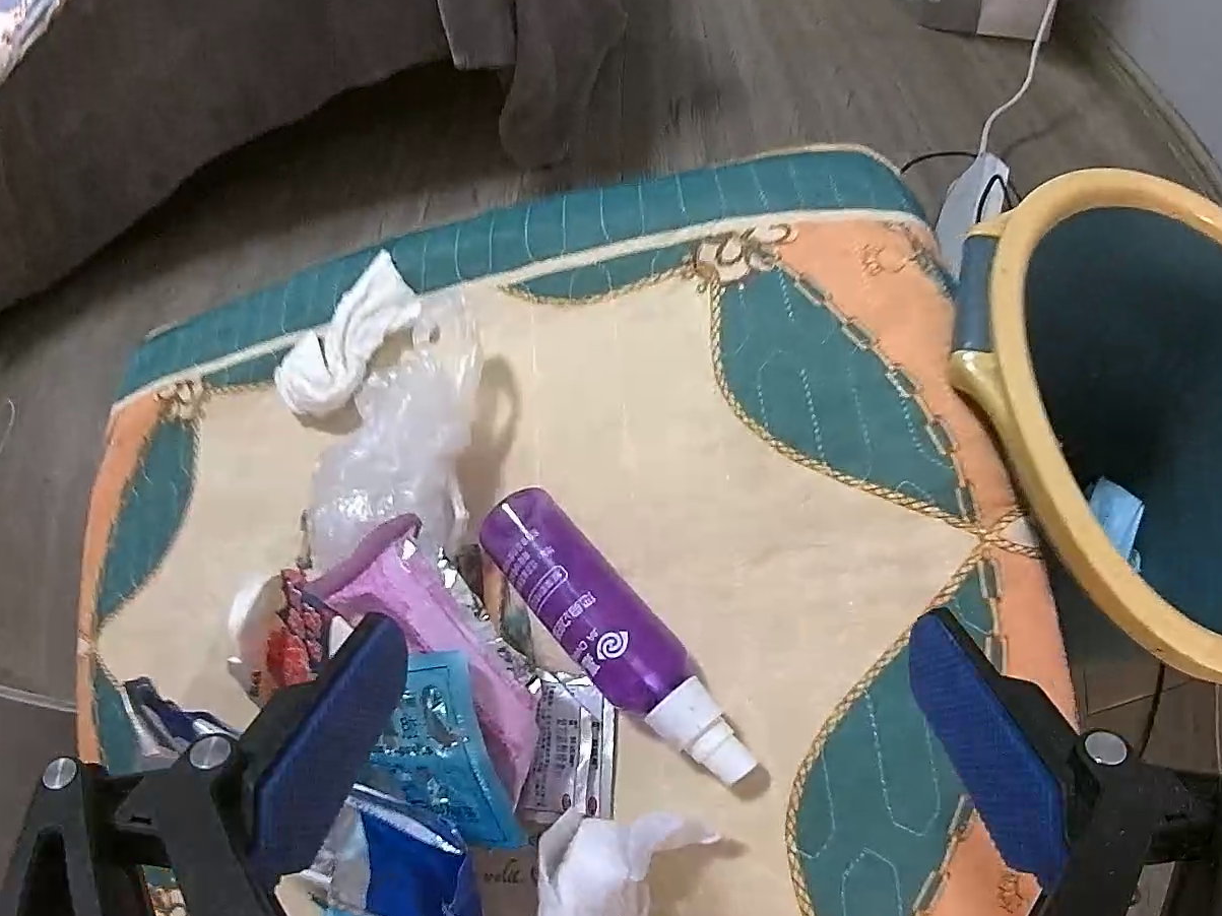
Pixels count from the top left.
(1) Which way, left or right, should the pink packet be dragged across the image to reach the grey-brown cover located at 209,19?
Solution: Left
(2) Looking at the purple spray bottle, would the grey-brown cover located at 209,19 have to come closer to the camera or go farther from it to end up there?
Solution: Closer
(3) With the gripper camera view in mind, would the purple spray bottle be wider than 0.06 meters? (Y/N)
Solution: N
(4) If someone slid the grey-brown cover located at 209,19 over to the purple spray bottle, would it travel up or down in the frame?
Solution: Down
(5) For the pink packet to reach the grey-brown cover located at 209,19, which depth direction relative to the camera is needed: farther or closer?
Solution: Farther
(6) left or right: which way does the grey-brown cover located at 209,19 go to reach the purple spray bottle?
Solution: Right
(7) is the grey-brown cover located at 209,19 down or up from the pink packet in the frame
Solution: Up
